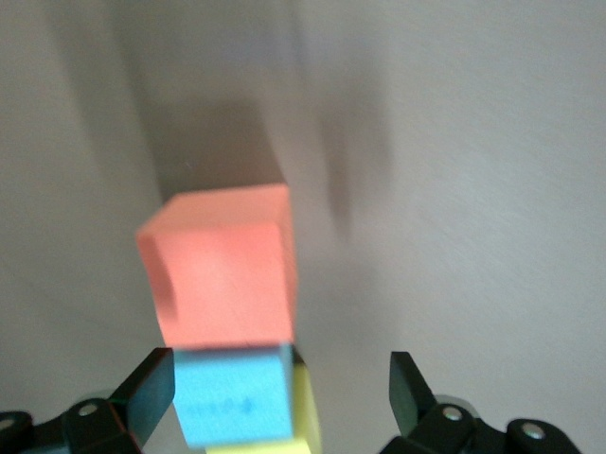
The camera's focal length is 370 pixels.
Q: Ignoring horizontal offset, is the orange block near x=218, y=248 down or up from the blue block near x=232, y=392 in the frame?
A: up
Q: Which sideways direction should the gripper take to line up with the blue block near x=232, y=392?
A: left
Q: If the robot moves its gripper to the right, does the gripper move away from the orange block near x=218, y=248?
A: yes
